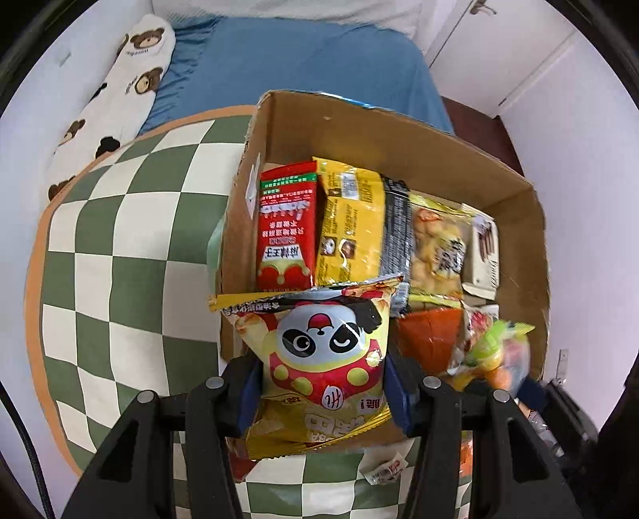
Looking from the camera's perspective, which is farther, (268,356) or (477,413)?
(268,356)

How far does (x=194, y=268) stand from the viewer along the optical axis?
0.215m

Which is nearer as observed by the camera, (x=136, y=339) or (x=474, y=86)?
(x=136, y=339)

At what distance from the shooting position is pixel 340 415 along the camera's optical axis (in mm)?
97

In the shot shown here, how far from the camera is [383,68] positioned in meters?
0.747

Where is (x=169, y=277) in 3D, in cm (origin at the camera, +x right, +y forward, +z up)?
(-15.0, 20.9, -0.8)

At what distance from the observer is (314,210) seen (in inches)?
8.45

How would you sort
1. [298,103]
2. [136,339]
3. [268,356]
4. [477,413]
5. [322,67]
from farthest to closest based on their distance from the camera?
1. [322,67]
2. [136,339]
3. [298,103]
4. [268,356]
5. [477,413]

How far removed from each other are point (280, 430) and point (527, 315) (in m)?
0.313

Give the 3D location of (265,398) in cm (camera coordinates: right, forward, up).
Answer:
(-2.5, 9.8, -5.8)

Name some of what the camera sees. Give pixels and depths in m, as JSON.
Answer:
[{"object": "green-and-cream checkered mat", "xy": [132, 240], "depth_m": 0.203}, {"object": "open cardboard box", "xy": [531, 248], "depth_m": 0.229}, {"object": "yellow panda snack bag", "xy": [320, 343], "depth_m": 0.092}, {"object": "blue sheet", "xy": [300, 64], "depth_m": 0.701}, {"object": "yellow packet", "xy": [352, 224], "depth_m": 0.216}, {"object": "red packet", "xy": [286, 232], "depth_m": 0.217}]

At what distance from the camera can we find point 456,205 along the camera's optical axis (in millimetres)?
291

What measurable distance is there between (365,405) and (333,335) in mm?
38

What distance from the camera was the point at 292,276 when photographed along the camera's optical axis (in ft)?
0.697

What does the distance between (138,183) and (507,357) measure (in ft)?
1.188

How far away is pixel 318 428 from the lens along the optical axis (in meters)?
0.100

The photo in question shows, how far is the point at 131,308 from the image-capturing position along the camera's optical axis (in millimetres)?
199

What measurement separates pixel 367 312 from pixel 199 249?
7.34 inches
